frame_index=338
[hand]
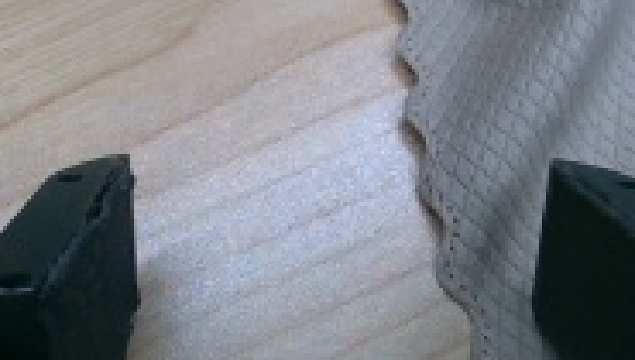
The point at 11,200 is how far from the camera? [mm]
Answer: 113 millimeters
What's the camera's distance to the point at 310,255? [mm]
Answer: 112 millimeters
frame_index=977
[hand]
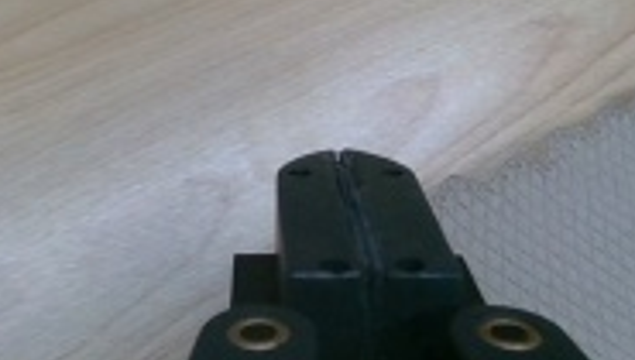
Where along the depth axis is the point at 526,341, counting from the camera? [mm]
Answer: 75 millimeters
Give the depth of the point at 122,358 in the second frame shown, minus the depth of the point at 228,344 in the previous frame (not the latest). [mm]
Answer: 21 millimeters
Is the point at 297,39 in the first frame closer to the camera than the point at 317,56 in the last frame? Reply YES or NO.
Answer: YES
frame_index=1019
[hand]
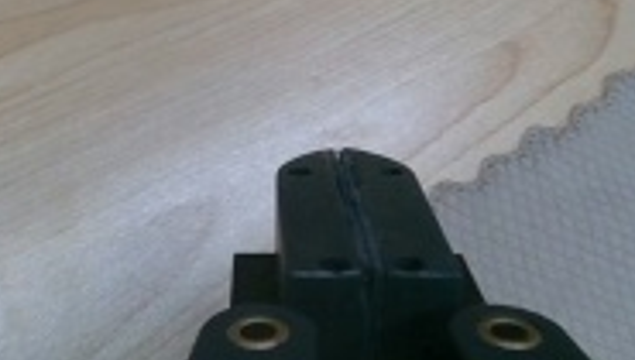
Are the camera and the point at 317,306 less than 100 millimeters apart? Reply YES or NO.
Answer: YES
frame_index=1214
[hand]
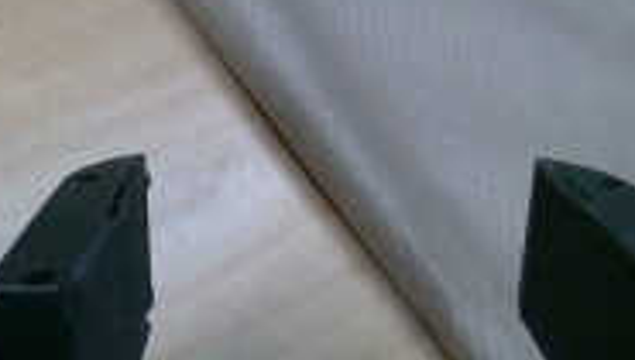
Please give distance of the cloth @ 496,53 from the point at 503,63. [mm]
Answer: 3 millimeters
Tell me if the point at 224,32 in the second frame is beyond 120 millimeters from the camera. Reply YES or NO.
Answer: YES
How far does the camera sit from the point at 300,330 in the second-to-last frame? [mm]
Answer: 74 millimeters
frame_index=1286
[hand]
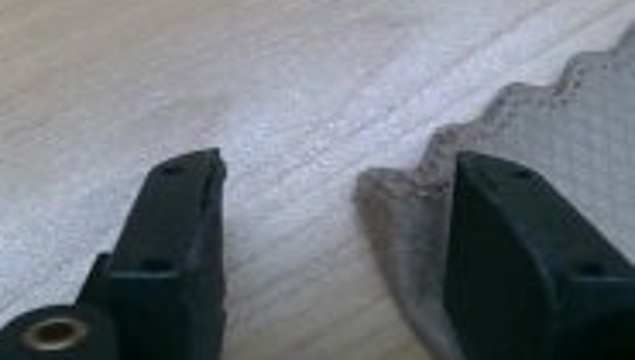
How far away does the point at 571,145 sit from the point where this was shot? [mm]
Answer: 123 millimeters
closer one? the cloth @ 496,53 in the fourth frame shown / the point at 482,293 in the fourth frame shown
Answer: The point at 482,293 in the fourth frame shown
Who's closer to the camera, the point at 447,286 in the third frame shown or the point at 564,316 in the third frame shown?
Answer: The point at 447,286 in the third frame shown
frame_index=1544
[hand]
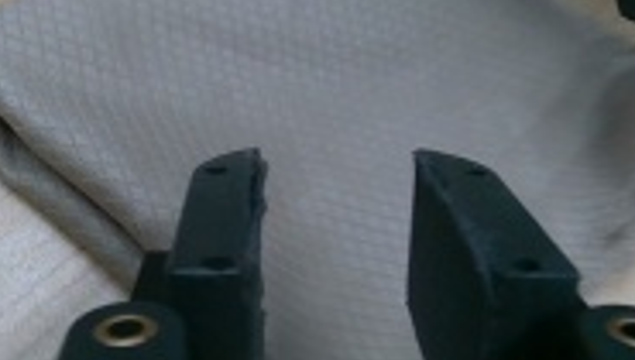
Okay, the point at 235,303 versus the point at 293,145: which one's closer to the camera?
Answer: The point at 235,303
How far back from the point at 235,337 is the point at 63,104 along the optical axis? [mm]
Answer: 70 millimeters
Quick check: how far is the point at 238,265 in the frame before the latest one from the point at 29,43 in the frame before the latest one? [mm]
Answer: 52 millimeters
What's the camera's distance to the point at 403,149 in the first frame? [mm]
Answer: 122 millimeters
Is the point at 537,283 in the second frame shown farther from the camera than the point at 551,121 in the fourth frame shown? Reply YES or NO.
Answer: NO
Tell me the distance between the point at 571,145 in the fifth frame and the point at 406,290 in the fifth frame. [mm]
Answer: 37 millimeters
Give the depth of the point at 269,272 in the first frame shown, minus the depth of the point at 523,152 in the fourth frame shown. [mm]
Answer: -60 millimeters
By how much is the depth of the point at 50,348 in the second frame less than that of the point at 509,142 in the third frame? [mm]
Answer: 44 millimeters
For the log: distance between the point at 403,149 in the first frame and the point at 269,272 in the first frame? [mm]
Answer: 30 millimeters
